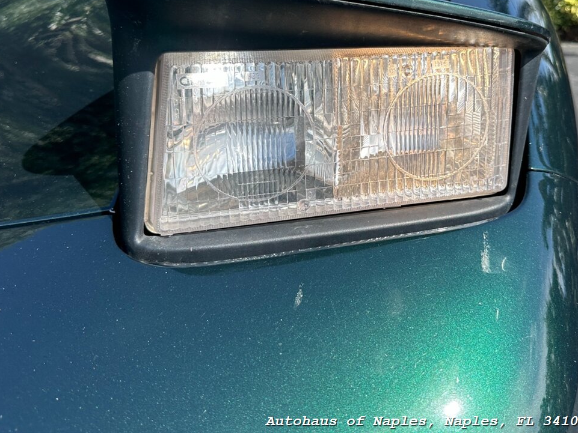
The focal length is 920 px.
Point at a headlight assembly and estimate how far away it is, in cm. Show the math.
Pixel: (306, 112)
Edges: (118, 105), (527, 115)
Size in pixels = √((527 - 118)² + (115 - 105)²) = 409 px
Physical size ≈ 26.6 cm
Depth = focal length · physical size / size in pixels = 920 · 26.6 / 409 = 59.8 cm
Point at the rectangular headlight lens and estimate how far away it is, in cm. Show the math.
Pixel: (323, 133)
Edges: (151, 152), (508, 112)
Size in pixels = √((508 - 151)² + (152 - 112)²) = 359 px
Physical size ≈ 23.6 cm
Depth = focal length · physical size / size in pixels = 920 · 23.6 / 359 = 60.5 cm
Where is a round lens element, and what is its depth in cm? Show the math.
Pixel: (253, 143)
Edges: (208, 183), (298, 100)
Size in pixels = √((298 - 208)² + (183 - 100)²) = 122 px
Physical size ≈ 7.9 cm
Depth = focal length · physical size / size in pixels = 920 · 7.9 / 122 = 59.6 cm
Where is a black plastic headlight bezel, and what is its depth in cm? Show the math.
Pixel: (282, 24)
Edges: (116, 74), (529, 105)
Size in pixels = √((529 - 116)² + (105 - 74)²) = 414 px
Physical size ≈ 26.0 cm
Depth = focal length · physical size / size in pixels = 920 · 26.0 / 414 = 57.8 cm
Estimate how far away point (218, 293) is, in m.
0.57
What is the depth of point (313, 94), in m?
0.60
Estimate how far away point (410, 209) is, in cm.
63.3
